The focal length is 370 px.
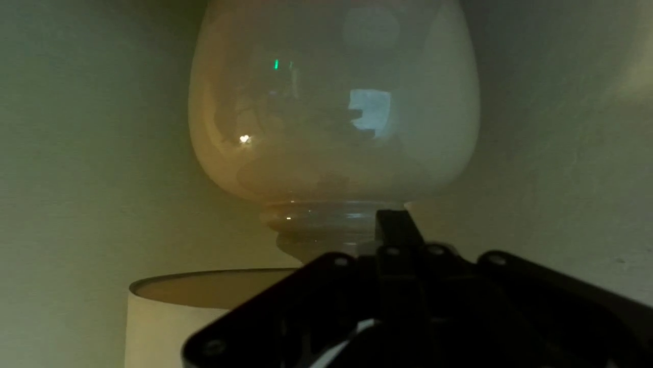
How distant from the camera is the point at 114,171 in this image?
0.420 metres

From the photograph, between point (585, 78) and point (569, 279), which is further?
point (585, 78)

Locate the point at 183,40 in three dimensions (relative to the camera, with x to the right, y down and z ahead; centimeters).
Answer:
(-16.6, -16.6, 42.7)

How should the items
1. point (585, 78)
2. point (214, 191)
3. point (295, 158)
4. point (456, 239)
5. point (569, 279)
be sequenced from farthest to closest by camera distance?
point (214, 191)
point (456, 239)
point (585, 78)
point (295, 158)
point (569, 279)

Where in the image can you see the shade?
(158, 327)

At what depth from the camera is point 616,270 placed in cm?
26.9

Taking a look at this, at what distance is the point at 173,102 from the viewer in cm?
43.0

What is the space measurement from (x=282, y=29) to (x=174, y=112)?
265 millimetres

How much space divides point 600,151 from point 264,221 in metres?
0.250

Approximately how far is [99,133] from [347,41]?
13.13 inches

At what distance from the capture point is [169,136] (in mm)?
431

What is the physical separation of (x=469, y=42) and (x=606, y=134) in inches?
5.03

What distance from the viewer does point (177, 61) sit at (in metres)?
0.428

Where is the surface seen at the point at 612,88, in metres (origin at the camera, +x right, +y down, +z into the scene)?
(0.203, -0.070, 0.268)

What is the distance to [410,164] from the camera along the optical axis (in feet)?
0.773

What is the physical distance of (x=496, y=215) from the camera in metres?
0.346

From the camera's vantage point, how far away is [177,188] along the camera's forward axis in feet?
1.435

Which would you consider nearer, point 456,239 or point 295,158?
point 295,158
